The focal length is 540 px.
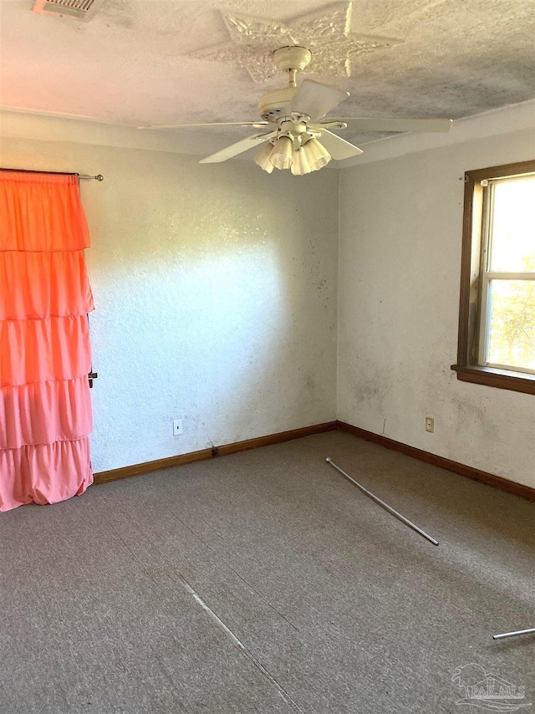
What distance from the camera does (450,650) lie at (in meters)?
2.10

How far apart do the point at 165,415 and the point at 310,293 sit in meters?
1.58

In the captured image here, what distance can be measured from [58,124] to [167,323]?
1432 millimetres

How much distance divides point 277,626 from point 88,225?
2625 millimetres

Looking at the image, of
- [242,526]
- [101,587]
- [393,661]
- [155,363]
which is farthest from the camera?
[155,363]

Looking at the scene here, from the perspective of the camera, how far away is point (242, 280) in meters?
4.17

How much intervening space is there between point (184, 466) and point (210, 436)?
31cm

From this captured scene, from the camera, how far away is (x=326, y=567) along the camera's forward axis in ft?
8.78

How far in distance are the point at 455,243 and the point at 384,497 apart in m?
1.76

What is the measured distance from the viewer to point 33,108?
3.09 meters

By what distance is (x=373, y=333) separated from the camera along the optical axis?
14.4 ft

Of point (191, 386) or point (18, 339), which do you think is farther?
point (191, 386)

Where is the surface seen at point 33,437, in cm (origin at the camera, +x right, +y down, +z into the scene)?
(-145, 50, 335)

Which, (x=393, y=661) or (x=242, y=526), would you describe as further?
(x=242, y=526)

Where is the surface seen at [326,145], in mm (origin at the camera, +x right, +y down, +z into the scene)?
(242, -865, 2213)

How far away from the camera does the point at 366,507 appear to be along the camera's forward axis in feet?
10.9

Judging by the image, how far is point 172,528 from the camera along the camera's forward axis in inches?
121

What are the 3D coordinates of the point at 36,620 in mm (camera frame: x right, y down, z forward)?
(-984, 1123, 2299)

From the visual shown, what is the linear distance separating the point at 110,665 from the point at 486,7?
9.06 ft

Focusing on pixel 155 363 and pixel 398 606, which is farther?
pixel 155 363

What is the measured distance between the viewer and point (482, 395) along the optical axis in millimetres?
3607

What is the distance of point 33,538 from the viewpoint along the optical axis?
2975 millimetres

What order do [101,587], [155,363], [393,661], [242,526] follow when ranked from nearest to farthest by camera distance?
[393,661] < [101,587] < [242,526] < [155,363]
